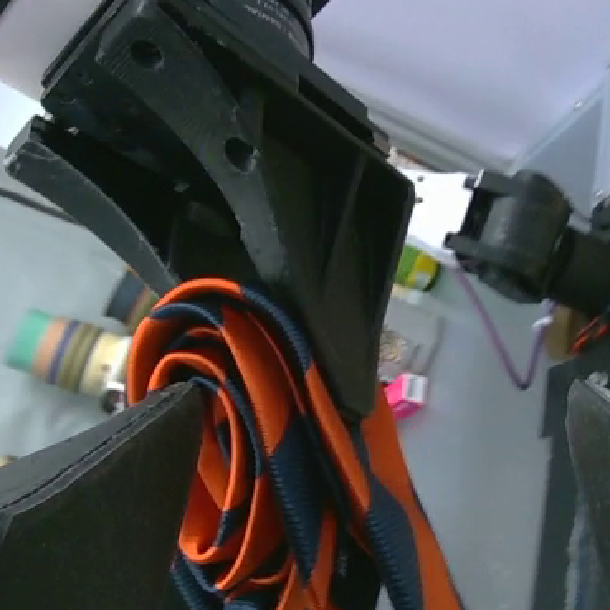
Sideways distance, fingertips to the orange-and-navy diagonally striped fabric necktie? Answer: left by 1.7 centimeters
